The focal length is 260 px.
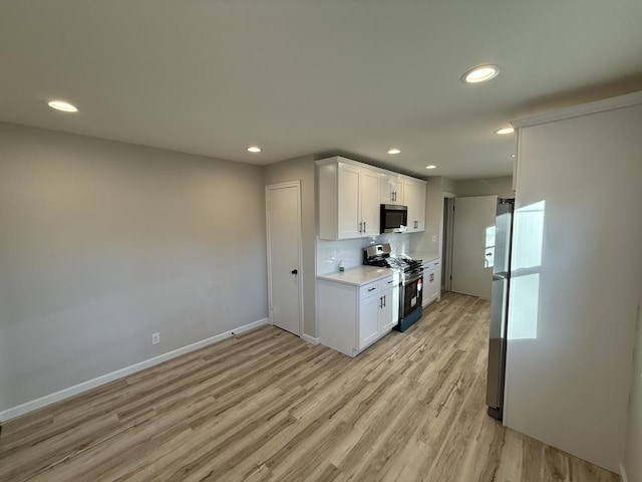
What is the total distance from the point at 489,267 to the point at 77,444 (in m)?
6.20

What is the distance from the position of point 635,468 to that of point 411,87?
2.57 meters

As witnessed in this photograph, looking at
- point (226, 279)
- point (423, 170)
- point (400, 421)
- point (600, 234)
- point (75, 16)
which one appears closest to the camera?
point (75, 16)

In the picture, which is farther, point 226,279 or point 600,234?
point 226,279

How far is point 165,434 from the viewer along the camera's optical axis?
2039mm

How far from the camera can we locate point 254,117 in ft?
6.77

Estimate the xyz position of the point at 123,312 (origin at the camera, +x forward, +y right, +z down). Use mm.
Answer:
(2762, -2100, 764)

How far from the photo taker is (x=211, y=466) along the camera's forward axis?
5.80 feet

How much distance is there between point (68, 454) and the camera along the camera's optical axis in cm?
188

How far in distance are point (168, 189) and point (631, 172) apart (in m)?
3.93

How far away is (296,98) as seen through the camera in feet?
5.72

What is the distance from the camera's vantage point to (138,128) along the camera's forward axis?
2.28 metres

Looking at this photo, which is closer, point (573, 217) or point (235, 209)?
point (573, 217)

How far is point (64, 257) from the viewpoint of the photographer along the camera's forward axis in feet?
7.93

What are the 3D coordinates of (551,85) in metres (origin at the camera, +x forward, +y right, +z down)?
(1.59, 1.41, -0.95)

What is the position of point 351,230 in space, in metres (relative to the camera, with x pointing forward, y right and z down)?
(3.36, 0.40, -0.14)

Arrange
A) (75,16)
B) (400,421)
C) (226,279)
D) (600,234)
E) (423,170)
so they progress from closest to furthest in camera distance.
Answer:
1. (75,16)
2. (600,234)
3. (400,421)
4. (226,279)
5. (423,170)

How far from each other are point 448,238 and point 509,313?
3961 mm

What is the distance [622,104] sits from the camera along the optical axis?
61.4 inches

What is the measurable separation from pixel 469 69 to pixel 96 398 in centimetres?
394

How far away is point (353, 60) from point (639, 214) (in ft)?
6.28

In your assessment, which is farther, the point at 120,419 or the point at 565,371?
the point at 120,419

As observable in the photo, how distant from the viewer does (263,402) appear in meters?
2.39
